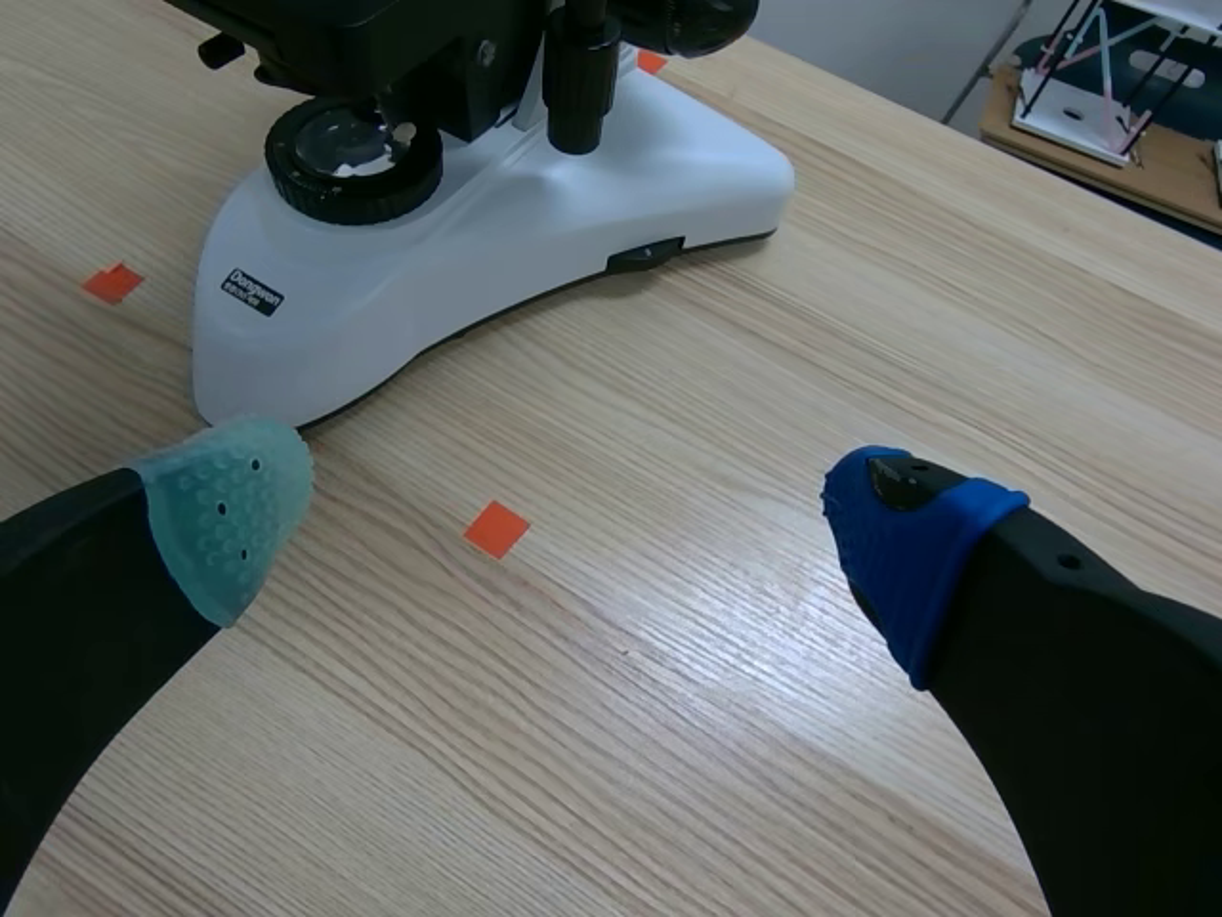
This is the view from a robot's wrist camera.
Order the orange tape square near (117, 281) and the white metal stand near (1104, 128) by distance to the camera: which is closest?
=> The orange tape square
